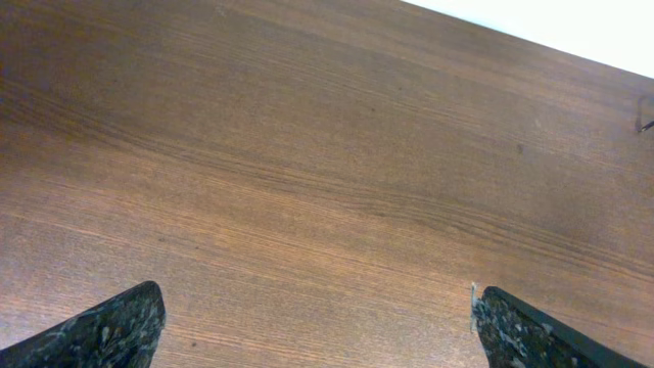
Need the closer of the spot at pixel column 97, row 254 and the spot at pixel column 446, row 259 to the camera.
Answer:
The spot at pixel column 97, row 254.
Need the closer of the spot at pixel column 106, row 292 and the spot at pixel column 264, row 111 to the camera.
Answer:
The spot at pixel column 106, row 292.
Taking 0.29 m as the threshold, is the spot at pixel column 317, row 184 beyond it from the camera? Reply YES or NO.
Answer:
YES.
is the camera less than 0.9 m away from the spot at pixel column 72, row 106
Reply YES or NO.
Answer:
YES.
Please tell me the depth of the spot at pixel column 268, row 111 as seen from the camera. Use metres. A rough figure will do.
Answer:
0.44 m.
